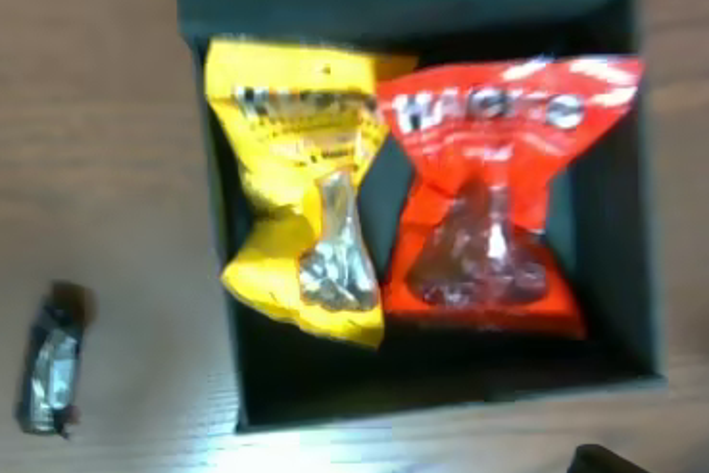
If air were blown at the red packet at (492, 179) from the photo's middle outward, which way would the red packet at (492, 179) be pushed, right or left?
Right
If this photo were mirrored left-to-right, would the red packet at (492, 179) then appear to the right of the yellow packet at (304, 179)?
No
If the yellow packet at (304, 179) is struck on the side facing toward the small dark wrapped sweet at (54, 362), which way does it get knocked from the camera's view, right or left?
Right
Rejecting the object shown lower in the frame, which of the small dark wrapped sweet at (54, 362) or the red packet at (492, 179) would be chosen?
The red packet
